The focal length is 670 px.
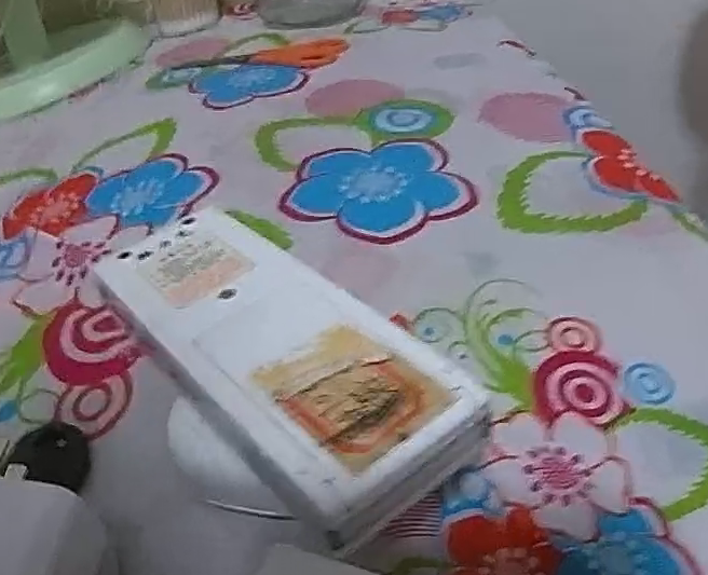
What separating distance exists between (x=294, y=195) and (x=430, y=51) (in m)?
0.188

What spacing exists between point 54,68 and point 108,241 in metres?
0.273

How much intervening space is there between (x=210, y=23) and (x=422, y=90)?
27.3 cm

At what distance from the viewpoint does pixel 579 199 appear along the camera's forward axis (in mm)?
260

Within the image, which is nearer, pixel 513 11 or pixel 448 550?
pixel 448 550

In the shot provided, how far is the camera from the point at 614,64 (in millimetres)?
681

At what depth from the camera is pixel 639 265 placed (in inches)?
8.82

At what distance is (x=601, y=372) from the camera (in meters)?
0.186

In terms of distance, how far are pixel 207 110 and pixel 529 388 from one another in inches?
10.66

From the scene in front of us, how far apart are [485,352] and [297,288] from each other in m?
0.066

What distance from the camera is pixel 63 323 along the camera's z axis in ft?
0.779

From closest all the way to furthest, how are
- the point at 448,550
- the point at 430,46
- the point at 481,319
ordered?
the point at 448,550, the point at 481,319, the point at 430,46

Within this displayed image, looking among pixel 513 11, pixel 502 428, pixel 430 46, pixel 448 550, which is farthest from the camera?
pixel 513 11

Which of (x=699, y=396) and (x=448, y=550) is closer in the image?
(x=448, y=550)

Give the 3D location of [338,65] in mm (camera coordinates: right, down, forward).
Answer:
(-11, -142, 407)

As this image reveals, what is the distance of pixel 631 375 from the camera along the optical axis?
0.604 feet

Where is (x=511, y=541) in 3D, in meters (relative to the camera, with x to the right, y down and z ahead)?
(0.038, 0.060, 0.148)

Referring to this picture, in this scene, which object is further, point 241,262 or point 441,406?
point 241,262

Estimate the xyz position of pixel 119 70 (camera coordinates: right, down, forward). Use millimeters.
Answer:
(-182, -177, 482)

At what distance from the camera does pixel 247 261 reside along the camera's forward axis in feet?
0.589

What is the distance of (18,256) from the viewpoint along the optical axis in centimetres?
28.4

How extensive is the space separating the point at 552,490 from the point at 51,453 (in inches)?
5.75

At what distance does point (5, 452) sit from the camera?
0.191 metres
